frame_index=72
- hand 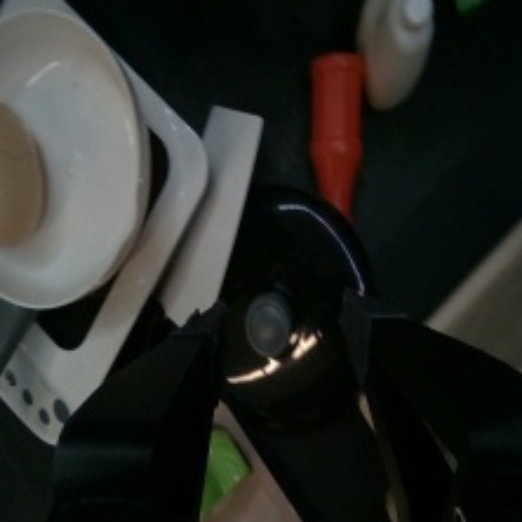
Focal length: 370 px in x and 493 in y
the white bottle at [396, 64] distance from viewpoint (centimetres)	19.4
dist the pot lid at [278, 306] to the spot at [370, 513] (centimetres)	12.5
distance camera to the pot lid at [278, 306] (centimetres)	21.7
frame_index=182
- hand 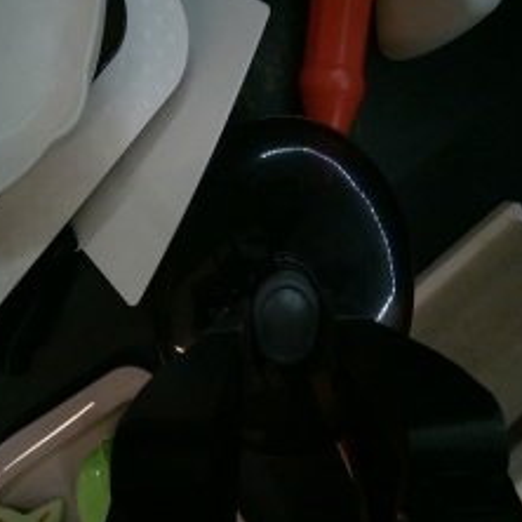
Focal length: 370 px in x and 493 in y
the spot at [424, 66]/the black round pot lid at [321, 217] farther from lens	spot at [424, 66]
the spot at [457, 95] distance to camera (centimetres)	23.0
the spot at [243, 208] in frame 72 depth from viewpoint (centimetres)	23.0
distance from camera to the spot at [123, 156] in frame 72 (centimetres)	22.2
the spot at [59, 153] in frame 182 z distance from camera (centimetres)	15.6
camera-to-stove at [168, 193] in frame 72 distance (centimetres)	23.5
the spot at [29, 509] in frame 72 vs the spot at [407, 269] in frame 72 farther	spot at [29, 509] in frame 72
